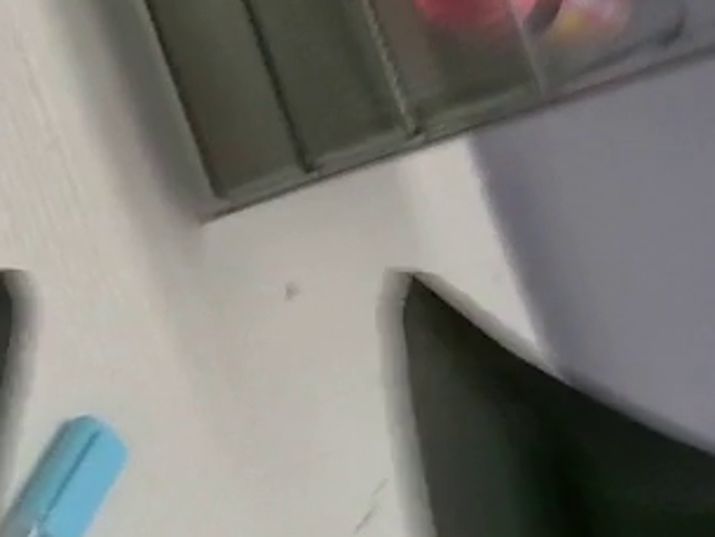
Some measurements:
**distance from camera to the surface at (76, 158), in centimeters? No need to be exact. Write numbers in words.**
Thirty-four centimetres

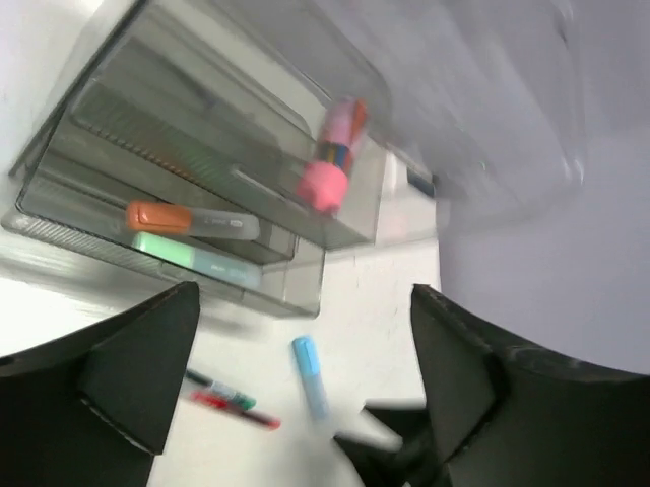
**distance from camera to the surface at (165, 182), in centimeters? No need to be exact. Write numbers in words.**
Thirty-five centimetres

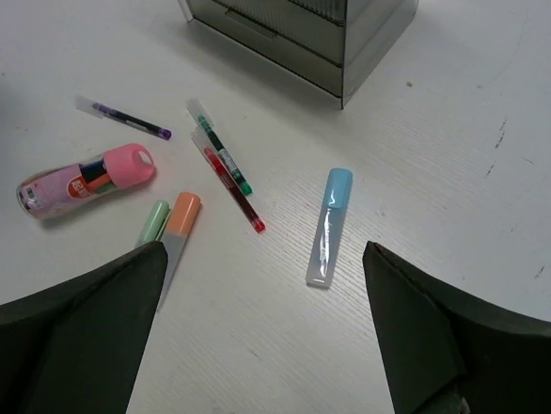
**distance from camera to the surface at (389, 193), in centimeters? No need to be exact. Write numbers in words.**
Thirty-six centimetres

